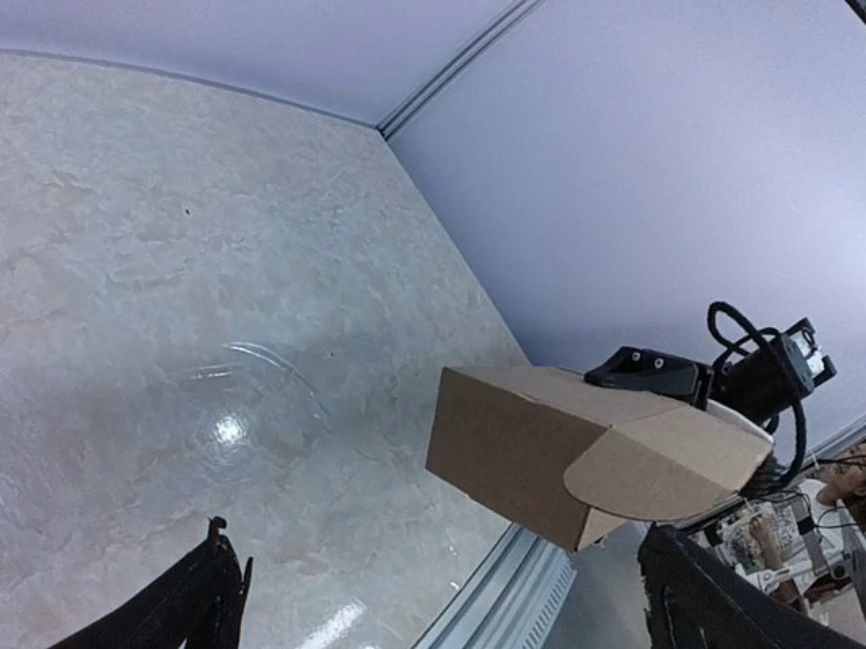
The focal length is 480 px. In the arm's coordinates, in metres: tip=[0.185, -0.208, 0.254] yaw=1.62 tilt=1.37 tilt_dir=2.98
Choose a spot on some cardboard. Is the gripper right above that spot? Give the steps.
Cardboard: at (545, 459)
Going straight down, the gripper lands at: (147, 628)
Offset right in the picture ≈ 0.090 m
Offset up in the picture ≈ 0.073 m
Picture right, in the arm's axes = (cos(yaw), sin(yaw)) = (cos(1.62), sin(1.62)) = (-0.049, 0.999)
Picture up, in the arm's axes = (-sin(yaw), cos(yaw)) = (-0.999, -0.049)
Move = offset right × picture right + offset up × picture up = 0.090 × (-0.049, 0.999) + 0.073 × (-0.999, -0.049) = (-0.077, 0.086) m
Goal = tip + move = (0.185, -0.208) + (-0.077, 0.086) = (0.108, -0.122) m
Length of the move = √((-0.077)² + 0.086²) = 0.115 m
Lined up (within 0.02 m)? 0.115 ≥ 0.02, so no
